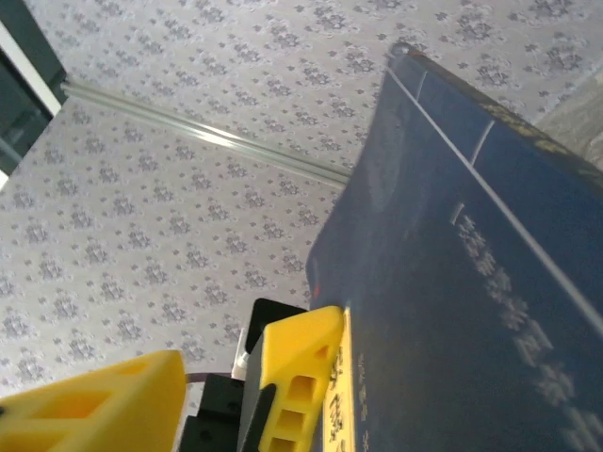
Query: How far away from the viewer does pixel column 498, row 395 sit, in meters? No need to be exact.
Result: 0.06 meters
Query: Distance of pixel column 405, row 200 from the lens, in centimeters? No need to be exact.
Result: 12 centimeters
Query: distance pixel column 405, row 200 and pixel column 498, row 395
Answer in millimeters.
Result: 70 millimeters
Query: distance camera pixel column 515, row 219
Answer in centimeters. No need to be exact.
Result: 7 centimeters
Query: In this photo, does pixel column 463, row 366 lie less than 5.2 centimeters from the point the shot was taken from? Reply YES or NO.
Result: NO
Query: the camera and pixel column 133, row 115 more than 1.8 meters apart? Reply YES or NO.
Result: NO
